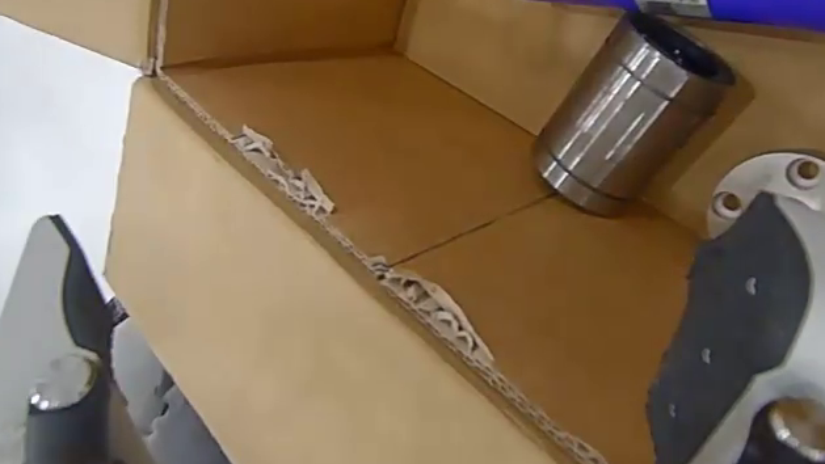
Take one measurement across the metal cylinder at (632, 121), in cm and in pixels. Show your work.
Real span ≈ 4.8 cm
Endpoints: (577, 81), (675, 152)
Span in the image = √((675 - 577)² + (152 - 81)²) = 121 px
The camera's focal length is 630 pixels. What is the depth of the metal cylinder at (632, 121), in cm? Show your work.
Distance = focal length · real span / span in the image = 630 · 4.8 / 121 = 25.0 cm
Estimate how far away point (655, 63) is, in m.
0.232
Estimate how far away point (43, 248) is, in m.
0.107
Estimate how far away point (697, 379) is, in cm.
8.6
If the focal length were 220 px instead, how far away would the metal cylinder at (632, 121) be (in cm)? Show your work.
Distance = focal length · real span / span in the image = 220 · 4.8 / 121 = 8.7 cm
